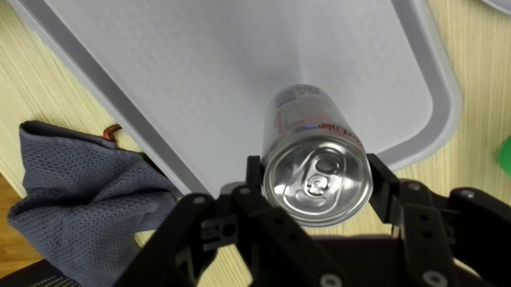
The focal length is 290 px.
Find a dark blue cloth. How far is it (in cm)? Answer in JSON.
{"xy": [80, 207], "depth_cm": 31.8}
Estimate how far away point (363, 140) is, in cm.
31.2
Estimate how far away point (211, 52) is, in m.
0.282
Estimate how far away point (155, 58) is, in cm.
29.0
